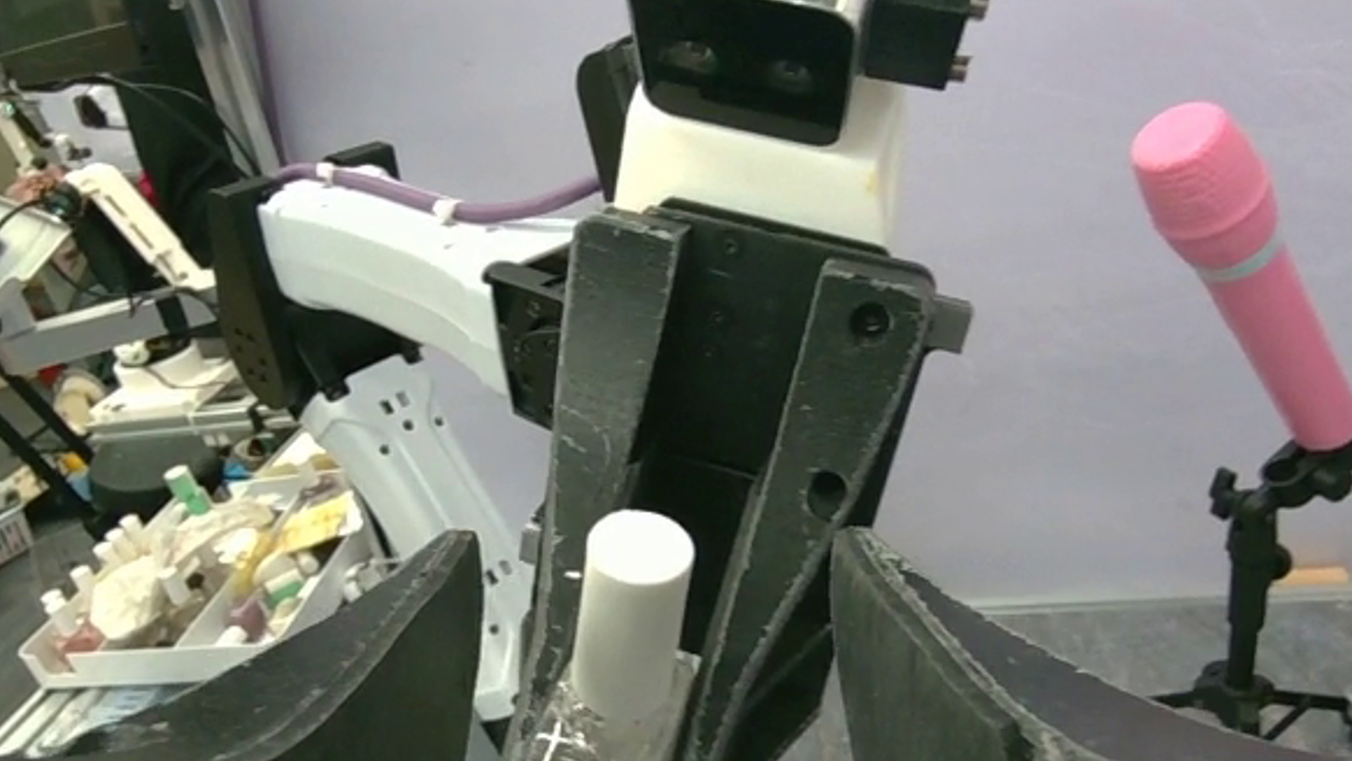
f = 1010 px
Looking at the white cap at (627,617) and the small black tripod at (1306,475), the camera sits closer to the white cap.
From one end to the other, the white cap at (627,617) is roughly 0.03 m.
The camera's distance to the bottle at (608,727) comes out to 0.16 m.
